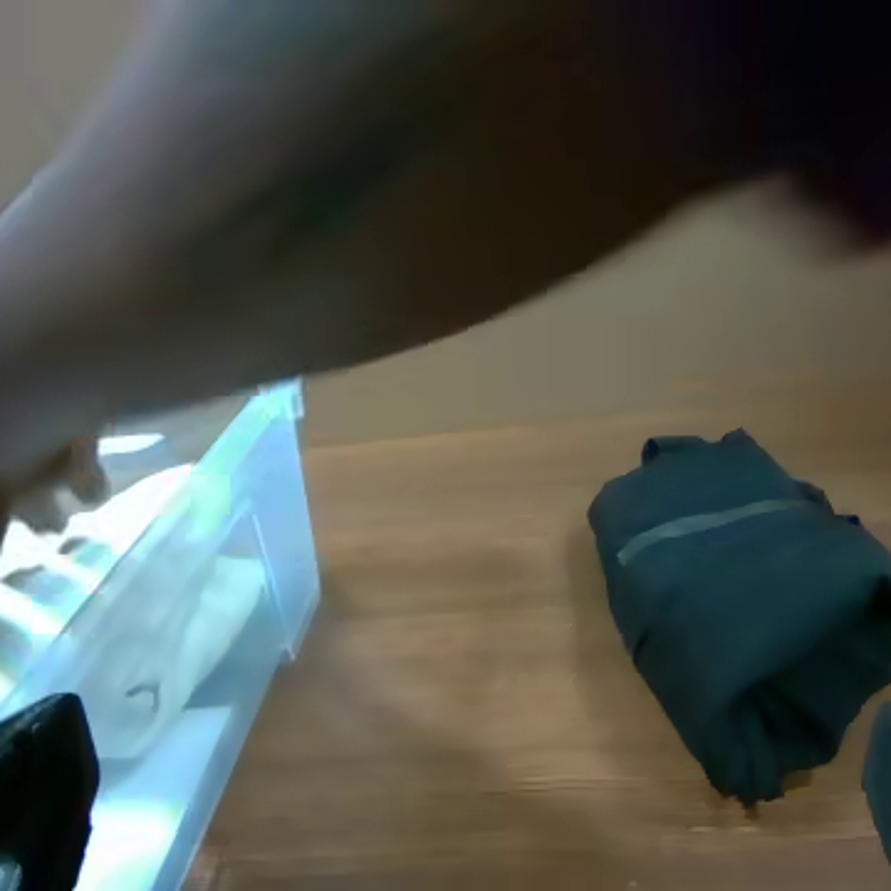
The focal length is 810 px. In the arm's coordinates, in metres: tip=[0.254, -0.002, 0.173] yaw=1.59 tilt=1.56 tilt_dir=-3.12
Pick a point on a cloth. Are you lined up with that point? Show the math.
Cloth: at (773, 610)
Spot straight below the gripper: below the image
Gap right in the image ≈ 0.084 m
Gap up in the image ≈ 0.166 m
Image right, in the arm's axes = (cos(yaw), sin(yaw)) = (cos(1.59), sin(1.59)) = (-0.019, 1.000)
Image up, in the arm's axes = (-sin(yaw), cos(yaw)) = (-1.000, -0.019)
Move = gap right × image right + gap up × image up = 0.084 × (-0.019, 1.000) + 0.166 × (-1.000, -0.019) = (-0.168, 0.081) m
Target = tip + move = (0.254, -0.002) + (-0.168, 0.081) = (0.086, 0.079) m
Distance to move = √((-0.168)² + 0.081²) = 0.187 m
Lined up (within 0.02 m)? 0.187 ≥ 0.02, so no
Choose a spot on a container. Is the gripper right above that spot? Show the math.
Container: at (219, 558)
Spot straight below the gripper: below the image
Gap right in the image ≈ -0.129 m
Gap up in the image ≈ 0.206 m
Image right, in the arm's axes = (cos(yaw), sin(yaw)) = (cos(1.59), sin(1.59)) = (-0.019, 1.000)
Image up, in the arm's axes = (-sin(yaw), cos(yaw)) = (-1.000, -0.019)
Move = gap right × image right + gap up × image up = -0.129 × (-0.019, 1.000) + 0.206 × (-1.000, -0.019) = (-0.204, -0.133) m
Target = tip + move = (0.254, -0.002) + (-0.204, -0.133) = (0.050, -0.135) m
Distance to move = √((-0.204)² + (-0.133)²) = 0.244 m
Lined up (within 0.02 m)? 0.244 ≥ 0.02, so no
